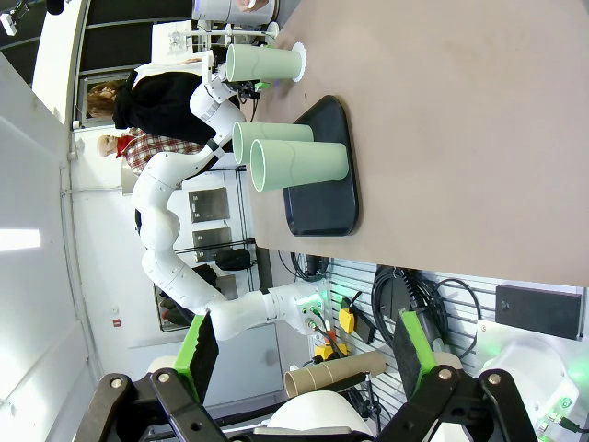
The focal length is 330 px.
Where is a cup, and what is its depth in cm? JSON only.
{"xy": [281, 165], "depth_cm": 51.3}
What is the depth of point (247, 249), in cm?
441.6
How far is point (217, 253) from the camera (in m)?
4.171
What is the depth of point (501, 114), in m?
0.283
